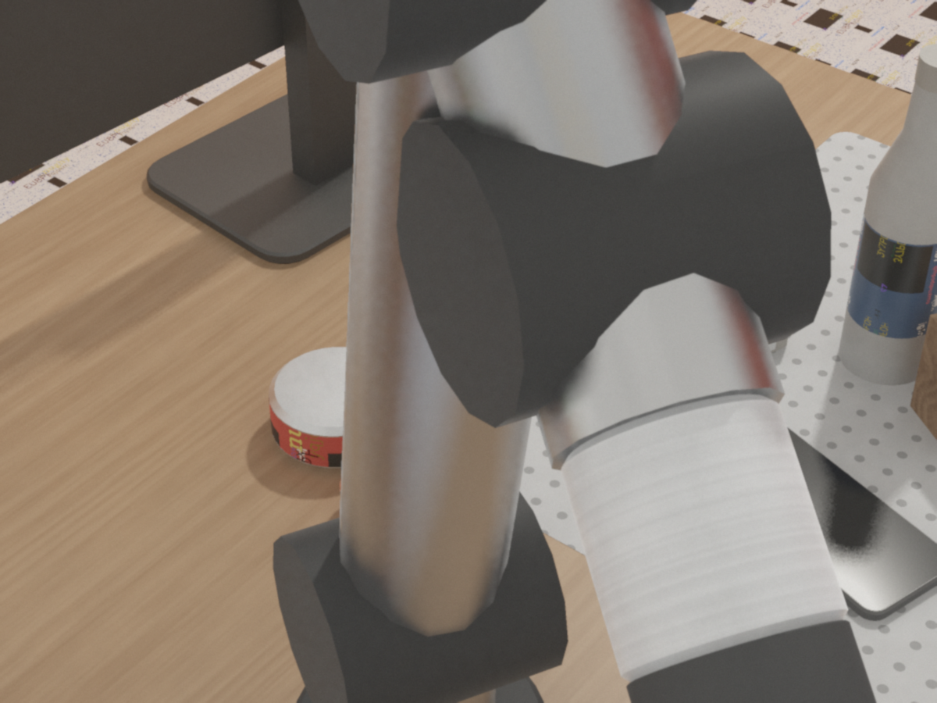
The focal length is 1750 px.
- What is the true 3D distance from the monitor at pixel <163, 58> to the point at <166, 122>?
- approximately 6.2 feet
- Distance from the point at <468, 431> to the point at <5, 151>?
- approximately 1.8 feet
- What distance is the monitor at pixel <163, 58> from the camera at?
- approximately 3.9 feet
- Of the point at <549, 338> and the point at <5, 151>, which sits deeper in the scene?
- the point at <5, 151>
